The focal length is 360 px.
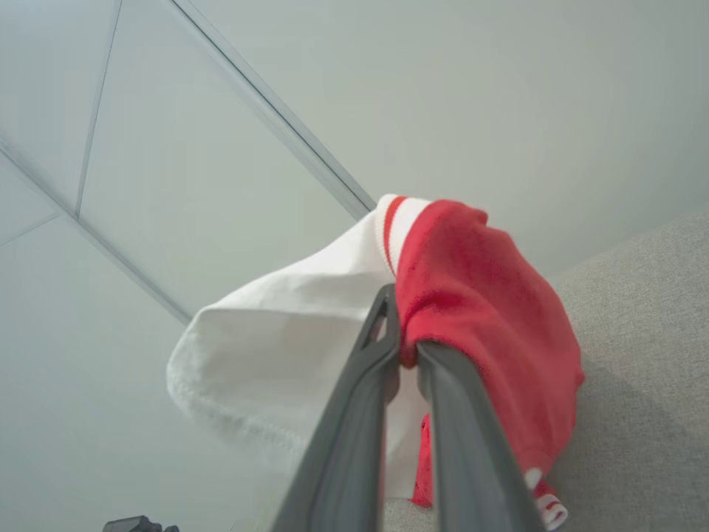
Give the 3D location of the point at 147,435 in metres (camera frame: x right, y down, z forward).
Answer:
(-0.596, 0.491, 1.109)

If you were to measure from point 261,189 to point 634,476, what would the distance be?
0.805m

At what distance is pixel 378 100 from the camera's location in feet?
2.068

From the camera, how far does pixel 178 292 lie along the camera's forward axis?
47.68 inches

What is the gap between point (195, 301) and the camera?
1.195 meters

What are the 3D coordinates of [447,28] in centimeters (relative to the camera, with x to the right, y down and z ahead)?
(13.8, -35.4, 52.4)

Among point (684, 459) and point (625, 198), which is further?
point (625, 198)

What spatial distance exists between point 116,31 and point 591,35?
890 millimetres

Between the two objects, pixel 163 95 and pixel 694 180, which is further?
pixel 163 95

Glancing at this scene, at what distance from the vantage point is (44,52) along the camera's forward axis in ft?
2.972

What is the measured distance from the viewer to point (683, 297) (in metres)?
0.232

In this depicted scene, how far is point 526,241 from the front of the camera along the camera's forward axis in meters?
0.671

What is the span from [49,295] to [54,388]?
0.873 ft

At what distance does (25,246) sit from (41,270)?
0.276 feet

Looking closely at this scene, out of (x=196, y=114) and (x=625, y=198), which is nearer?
(x=625, y=198)

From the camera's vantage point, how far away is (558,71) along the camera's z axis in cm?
49.5

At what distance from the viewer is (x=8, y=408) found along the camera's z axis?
998mm

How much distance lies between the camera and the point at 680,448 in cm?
17.0

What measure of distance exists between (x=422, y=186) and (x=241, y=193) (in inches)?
16.90

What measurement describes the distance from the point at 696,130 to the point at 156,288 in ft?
4.618

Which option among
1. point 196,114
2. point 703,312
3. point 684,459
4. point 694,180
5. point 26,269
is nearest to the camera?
point 684,459

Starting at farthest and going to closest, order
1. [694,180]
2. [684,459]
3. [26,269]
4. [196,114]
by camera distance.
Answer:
[26,269], [196,114], [694,180], [684,459]

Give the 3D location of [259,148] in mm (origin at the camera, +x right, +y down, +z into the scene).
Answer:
(-195, -244, 782)
